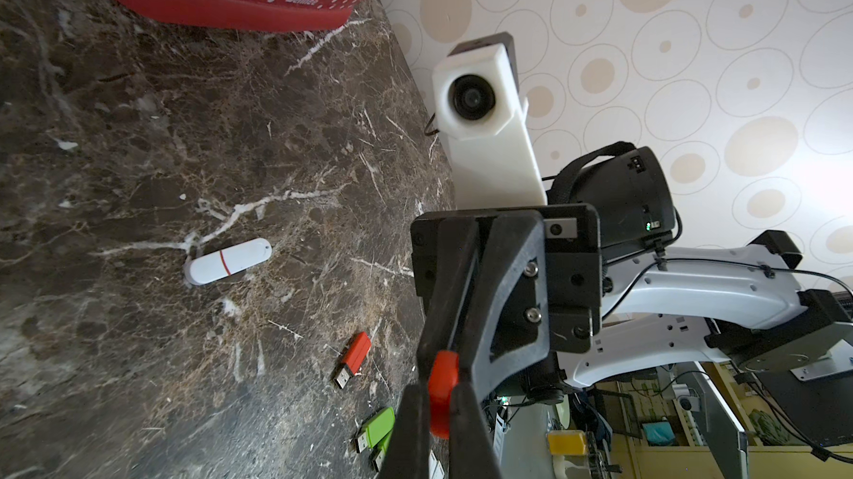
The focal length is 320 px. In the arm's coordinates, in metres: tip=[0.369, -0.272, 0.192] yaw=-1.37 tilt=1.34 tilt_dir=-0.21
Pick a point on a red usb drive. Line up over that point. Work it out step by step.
Red usb drive: at (353, 358)
Where the gripper would land: (144, 432)
Offset right in the picture ≈ 0.140 m
Offset up in the picture ≈ 0.064 m
Picture right, in the arm's axes = (cos(yaw), sin(yaw)) = (cos(-1.37), sin(-1.37)) = (0.199, -0.980)
Picture up, in the arm's axes = (-sin(yaw), cos(yaw)) = (0.980, 0.199)
Move = offset right * picture right + offset up * picture up = 0.140 * (0.199, -0.980) + 0.064 * (0.980, 0.199) = (0.091, -0.124) m
Goal = tip + move = (0.369, -0.272) + (0.091, -0.124) = (0.460, -0.396) m
Length of the move = sqrt(0.091^2 + (-0.124)^2) = 0.154 m
Lined up to begin with (within 0.02 m)? 0.154 >= 0.02, so no
